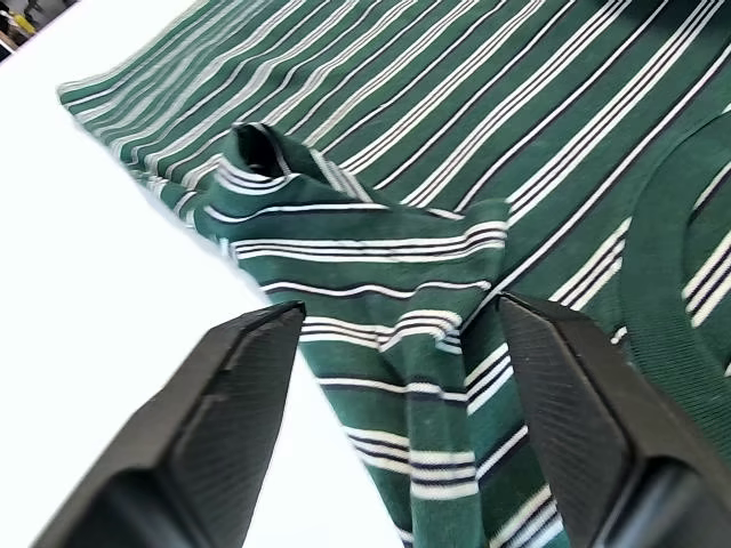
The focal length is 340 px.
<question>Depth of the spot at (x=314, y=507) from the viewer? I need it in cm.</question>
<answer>12.4 cm</answer>
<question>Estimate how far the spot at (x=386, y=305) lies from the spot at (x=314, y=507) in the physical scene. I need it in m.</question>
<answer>0.079 m</answer>
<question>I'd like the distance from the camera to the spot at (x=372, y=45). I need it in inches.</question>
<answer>9.3 in</answer>
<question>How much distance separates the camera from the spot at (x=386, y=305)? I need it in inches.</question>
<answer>5.6 in</answer>
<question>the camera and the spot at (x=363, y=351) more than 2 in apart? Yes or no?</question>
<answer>Yes</answer>
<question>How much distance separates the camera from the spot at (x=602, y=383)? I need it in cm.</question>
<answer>5.8 cm</answer>
